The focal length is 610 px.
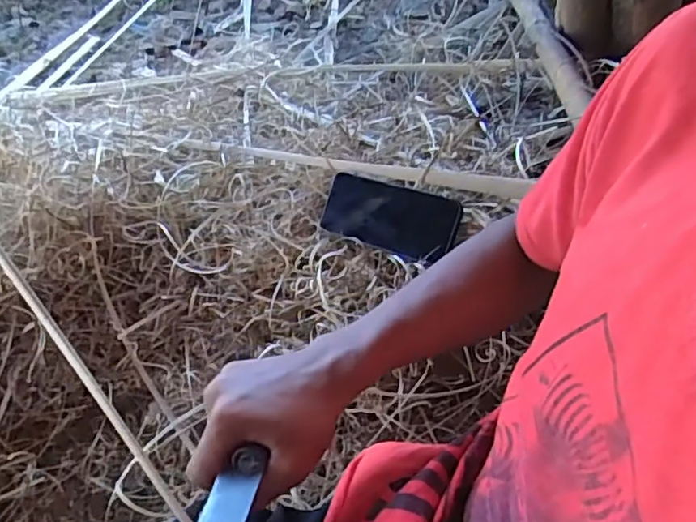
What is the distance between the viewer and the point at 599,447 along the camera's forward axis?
0.846ft

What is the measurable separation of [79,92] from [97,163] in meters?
0.36

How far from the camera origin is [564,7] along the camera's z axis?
0.99 m

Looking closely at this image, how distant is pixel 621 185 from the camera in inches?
11.70

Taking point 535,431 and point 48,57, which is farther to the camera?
point 48,57

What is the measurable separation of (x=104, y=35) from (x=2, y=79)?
25.9 cm

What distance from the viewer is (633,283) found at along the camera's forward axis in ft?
0.85

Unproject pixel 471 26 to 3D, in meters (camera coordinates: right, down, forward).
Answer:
(0.254, -0.485, 1.257)

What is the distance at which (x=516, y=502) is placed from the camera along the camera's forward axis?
0.33 metres

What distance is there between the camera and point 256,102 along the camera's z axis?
1.04m

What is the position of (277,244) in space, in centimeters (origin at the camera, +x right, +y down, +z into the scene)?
(-8.8, -2.1, 75.7)

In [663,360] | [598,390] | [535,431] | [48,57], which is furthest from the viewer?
[48,57]

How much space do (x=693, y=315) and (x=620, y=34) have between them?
934 mm

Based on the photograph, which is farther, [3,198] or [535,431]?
[3,198]

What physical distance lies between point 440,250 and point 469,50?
2.134 ft

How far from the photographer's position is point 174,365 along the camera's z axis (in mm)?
795

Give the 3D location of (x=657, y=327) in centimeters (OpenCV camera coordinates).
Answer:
(12.2, 2.6, 23.9)

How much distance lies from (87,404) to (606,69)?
0.90 metres

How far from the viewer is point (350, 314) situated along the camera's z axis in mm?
713

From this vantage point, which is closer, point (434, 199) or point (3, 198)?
point (434, 199)

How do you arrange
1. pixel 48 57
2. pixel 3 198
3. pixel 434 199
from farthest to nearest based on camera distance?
pixel 48 57 > pixel 3 198 > pixel 434 199

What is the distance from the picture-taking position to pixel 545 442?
0.964 ft

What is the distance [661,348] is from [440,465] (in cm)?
19.9
